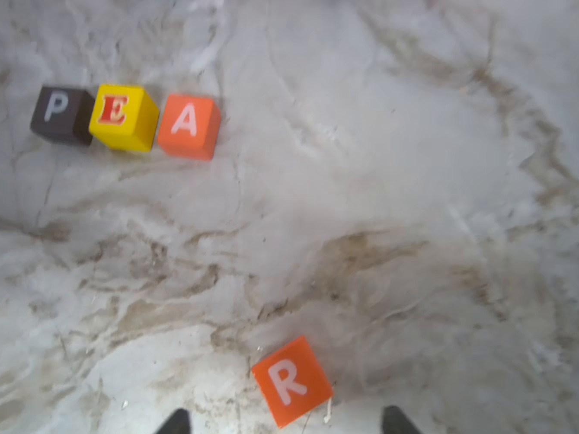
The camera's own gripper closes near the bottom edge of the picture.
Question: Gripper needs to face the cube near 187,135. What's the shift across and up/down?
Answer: left 2.3 in; up 2.8 in

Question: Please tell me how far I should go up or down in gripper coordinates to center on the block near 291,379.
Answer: down 0.9 in

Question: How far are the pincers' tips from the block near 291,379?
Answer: roughly 1.8 in

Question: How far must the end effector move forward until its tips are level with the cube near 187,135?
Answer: roughly 4.6 in

